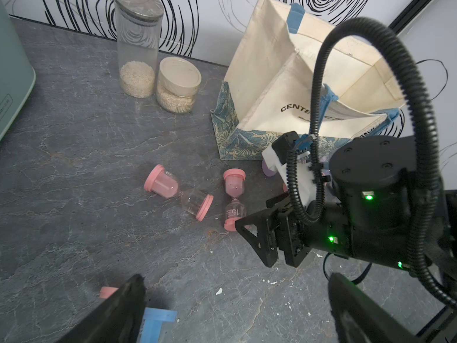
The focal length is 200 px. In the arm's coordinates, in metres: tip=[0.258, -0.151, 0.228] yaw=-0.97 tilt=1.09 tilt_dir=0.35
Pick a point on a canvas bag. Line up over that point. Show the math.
Canvas bag: at (262, 108)
Where the gripper would land: (165, 295)
Error right in the picture ≈ 0.091 m
Error up in the picture ≈ 0.246 m
Picture right, in the arm's axes = (cos(yaw), sin(yaw)) = (cos(-0.97), sin(-0.97)) = (0.565, -0.825)
Picture up, in the arm's axes = (-sin(yaw), cos(yaw)) = (0.825, 0.565)
Move = error right × picture right + error up × picture up = 0.091 × (0.565, -0.825) + 0.246 × (0.825, 0.565) = (0.254, 0.064) m
Target = tip + move = (0.258, -0.151) + (0.254, 0.064) = (0.512, -0.087) m
Distance to move = √(0.254² + 0.064²) = 0.262 m
Lined up to begin with (within 0.02 m)? 0.262 ≥ 0.02, so no
